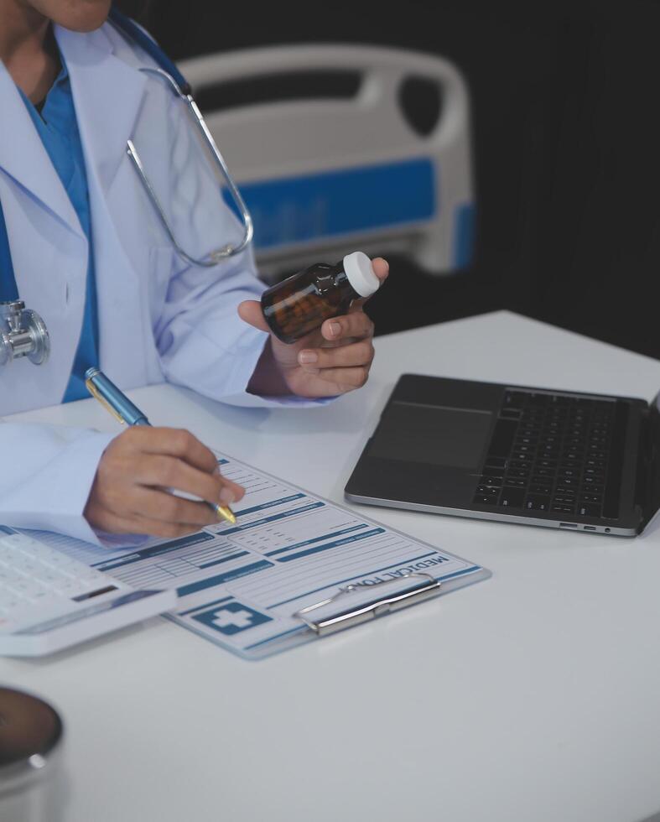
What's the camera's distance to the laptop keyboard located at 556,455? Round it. approximately 128 cm
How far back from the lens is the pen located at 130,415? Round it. approximately 118 cm
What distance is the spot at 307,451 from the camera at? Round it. approximately 132 cm
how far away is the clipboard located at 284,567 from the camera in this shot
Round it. approximately 111 cm
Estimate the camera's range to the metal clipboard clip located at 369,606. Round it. approximately 107 cm
